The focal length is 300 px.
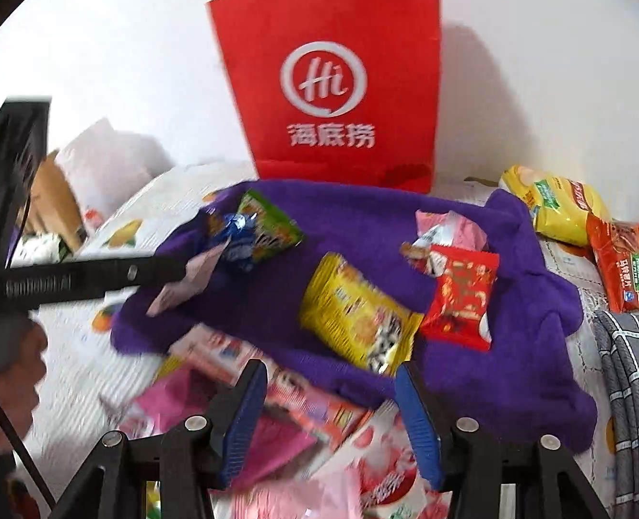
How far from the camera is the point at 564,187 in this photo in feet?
0.879

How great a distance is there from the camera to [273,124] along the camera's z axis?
0.313 metres

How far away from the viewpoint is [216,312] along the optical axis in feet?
0.769

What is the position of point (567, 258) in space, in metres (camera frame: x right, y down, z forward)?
(0.286, -0.010, 0.252)

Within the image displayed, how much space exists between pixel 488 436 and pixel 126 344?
267mm

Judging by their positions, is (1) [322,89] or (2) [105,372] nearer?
(2) [105,372]

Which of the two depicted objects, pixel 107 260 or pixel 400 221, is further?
pixel 400 221

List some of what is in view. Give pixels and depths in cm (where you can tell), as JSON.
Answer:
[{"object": "red packet", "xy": [461, 295], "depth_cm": 18.8}, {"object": "yellow packet", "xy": [358, 314], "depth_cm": 16.8}, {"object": "pink packet", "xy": [191, 280]}]

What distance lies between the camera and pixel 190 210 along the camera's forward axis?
39.1cm

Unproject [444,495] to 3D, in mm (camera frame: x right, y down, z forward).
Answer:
(68, 126, 111)

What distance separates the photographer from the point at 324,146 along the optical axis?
31.6 centimetres

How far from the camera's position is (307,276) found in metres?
0.259

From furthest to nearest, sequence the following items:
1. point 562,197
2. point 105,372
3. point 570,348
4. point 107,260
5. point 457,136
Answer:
1. point 457,136
2. point 562,197
3. point 105,372
4. point 570,348
5. point 107,260

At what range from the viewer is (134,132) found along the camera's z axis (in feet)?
1.696

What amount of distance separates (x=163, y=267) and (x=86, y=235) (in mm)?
707

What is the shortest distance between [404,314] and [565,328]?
12.8 cm

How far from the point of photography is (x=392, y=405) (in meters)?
0.153

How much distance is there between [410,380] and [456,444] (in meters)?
0.032
